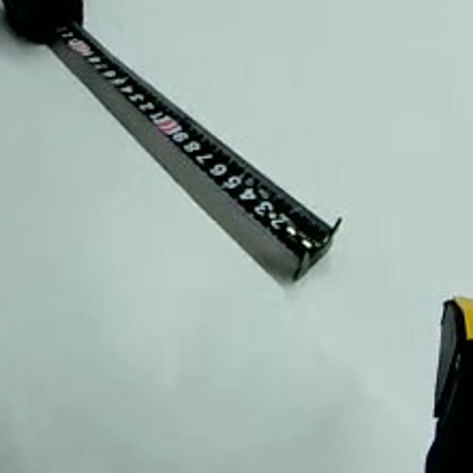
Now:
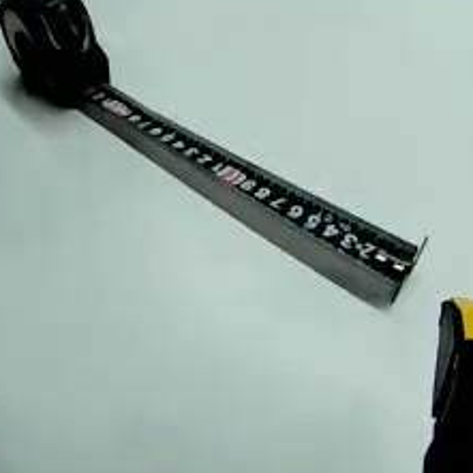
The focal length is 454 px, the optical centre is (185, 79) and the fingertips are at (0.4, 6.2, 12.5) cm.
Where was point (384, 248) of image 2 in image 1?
[297, 222]
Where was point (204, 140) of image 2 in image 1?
[151, 88]
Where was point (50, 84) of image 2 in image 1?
[21, 18]
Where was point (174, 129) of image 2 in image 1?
[127, 74]
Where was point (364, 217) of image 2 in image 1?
[285, 188]
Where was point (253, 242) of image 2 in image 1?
[176, 196]
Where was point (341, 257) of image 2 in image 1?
[252, 223]
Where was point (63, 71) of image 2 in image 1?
[36, 7]
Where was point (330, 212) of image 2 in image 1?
[252, 177]
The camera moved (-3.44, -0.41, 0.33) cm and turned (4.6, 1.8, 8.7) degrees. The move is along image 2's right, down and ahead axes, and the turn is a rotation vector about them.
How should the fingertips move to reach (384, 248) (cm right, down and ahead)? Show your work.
Same point in image 1: (297, 222)
Lens distortion: too large to triangulate
Depth by eye ≈ 17.5 cm
Right of the camera ≈ 8.7 cm
Down from the camera ≈ 7.4 cm
Offset = (right, down, depth) - fingertips = (8.7, 7.4, 17.5) - (0.4, 6.2, 12.5) = (8.3, 1.2, 5.0) cm
Would the fingertips close on that exact spot? no
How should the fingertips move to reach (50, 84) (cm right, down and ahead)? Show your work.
Same point in image 1: (21, 18)
Lens distortion: too large to triangulate
Depth by eye ≈ 31.0 cm
Right of the camera ≈ -9.5 cm
Down from the camera ≈ 0.4 cm
Offset = (right, down, depth) - fingertips = (-9.5, 0.4, 31.0) - (0.4, 6.2, 12.5) = (-9.9, -5.8, 18.5) cm
Would the fingertips close on that exact spot? no
